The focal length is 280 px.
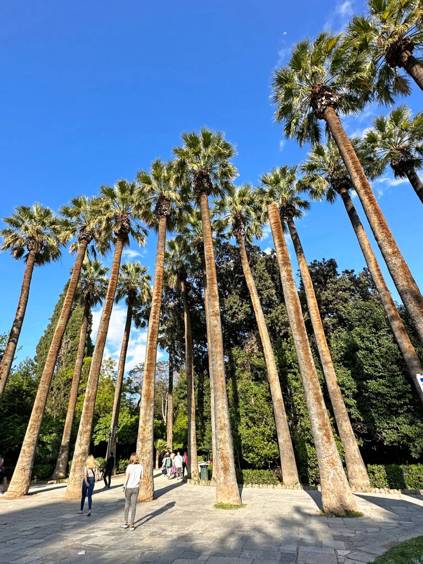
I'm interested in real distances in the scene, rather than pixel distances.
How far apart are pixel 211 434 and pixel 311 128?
2003cm

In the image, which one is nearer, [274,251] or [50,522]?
[50,522]

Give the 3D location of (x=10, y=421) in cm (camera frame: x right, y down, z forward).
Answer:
(-1485, 1029, 2105)

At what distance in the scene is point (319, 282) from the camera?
77.1 feet

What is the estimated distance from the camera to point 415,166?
14.5 m

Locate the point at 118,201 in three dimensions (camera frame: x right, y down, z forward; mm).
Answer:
(-5525, -4770, 16938)

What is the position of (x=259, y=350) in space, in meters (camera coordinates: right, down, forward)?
(3.69, 5.21, 21.78)

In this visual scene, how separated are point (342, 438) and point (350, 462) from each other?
1.01 meters

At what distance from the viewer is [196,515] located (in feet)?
27.5

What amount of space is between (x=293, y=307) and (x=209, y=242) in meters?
4.76

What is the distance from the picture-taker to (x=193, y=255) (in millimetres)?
22047

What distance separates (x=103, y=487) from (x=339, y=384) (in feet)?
49.2

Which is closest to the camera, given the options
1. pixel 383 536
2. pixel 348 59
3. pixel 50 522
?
pixel 383 536

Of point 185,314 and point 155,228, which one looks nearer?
point 155,228

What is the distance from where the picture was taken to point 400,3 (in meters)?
10.3

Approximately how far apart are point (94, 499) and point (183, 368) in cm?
1517

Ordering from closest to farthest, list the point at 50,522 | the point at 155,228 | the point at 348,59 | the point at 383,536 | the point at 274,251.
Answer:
the point at 383,536
the point at 50,522
the point at 348,59
the point at 155,228
the point at 274,251

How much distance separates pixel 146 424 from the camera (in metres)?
11.4

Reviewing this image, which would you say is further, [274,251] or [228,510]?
[274,251]

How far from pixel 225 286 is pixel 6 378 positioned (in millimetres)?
16804

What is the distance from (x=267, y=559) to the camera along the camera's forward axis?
4844mm

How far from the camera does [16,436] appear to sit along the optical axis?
20.3m

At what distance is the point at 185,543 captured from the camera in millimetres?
5820
